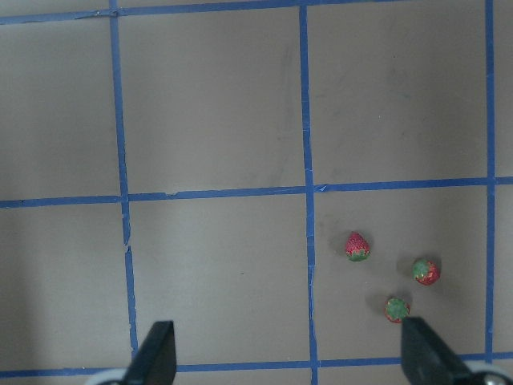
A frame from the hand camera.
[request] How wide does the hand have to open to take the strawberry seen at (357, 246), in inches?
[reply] 1.1 in
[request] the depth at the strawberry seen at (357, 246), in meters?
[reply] 0.466 m
